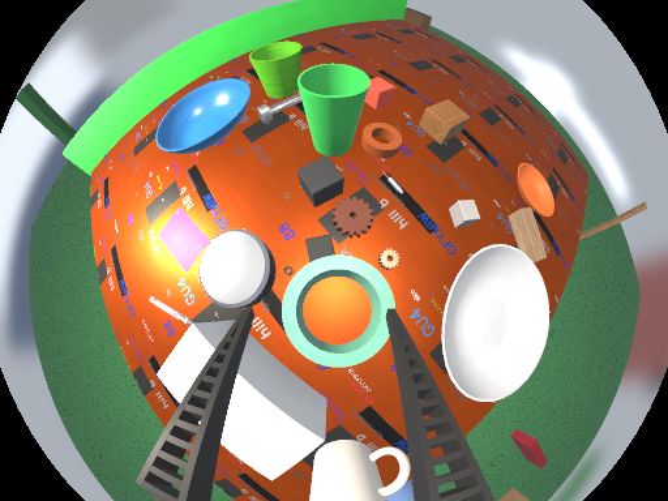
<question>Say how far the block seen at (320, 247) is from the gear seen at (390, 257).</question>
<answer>81 millimeters</answer>
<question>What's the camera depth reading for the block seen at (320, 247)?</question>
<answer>224 millimeters</answer>
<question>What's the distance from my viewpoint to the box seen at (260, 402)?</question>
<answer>129 millimeters</answer>
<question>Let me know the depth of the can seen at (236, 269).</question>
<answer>208 millimeters</answer>
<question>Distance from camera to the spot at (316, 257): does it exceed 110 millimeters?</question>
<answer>yes</answer>
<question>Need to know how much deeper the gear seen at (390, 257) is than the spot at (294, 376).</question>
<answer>36 millimeters</answer>
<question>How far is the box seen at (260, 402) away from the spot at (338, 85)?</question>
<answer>337 millimeters</answer>
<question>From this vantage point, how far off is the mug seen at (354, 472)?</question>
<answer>130 millimeters</answer>
